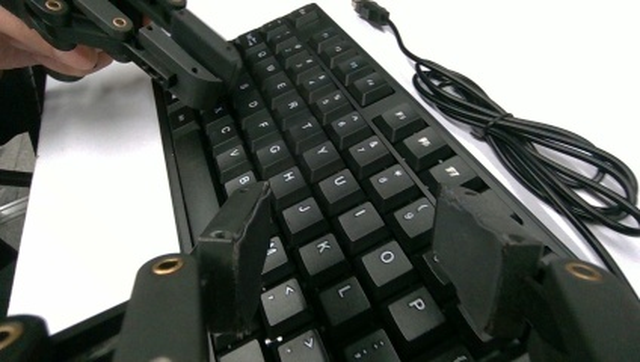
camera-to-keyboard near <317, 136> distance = 6.2 inches.
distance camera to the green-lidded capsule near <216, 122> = Not in frame.
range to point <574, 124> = 6.2 inches.
